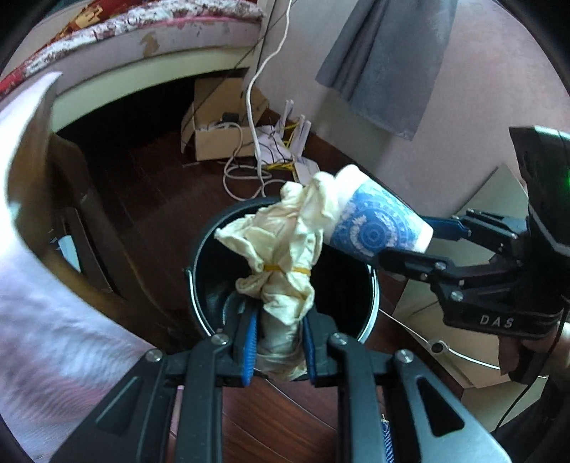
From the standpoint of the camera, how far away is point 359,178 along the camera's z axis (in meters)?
0.15

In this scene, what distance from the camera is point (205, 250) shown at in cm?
26.0

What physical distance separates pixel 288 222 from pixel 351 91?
55.0 cm

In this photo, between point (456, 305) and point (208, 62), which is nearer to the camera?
point (456, 305)

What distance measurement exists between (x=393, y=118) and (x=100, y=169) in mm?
928

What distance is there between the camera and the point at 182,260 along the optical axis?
0.48 metres

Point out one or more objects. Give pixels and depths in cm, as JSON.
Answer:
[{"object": "blue-and-white patterned paper cup", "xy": [374, 228], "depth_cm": 14.2}, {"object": "black round bin", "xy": [198, 256], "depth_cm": 24.3}]

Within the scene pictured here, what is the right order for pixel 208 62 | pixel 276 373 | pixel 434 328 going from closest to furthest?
pixel 276 373 → pixel 434 328 → pixel 208 62

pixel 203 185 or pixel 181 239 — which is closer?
pixel 181 239

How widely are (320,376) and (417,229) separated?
126mm

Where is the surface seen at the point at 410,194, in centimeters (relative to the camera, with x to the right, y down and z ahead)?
(46.1, -16.8, 65.0)

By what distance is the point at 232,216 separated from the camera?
11.11 inches

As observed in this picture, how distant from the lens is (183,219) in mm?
541

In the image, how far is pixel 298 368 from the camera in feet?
0.33

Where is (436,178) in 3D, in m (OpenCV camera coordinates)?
(0.508, -0.208, 0.547)

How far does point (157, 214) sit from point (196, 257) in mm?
387

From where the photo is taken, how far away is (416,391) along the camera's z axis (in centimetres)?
4.4

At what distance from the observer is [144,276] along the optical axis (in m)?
0.44
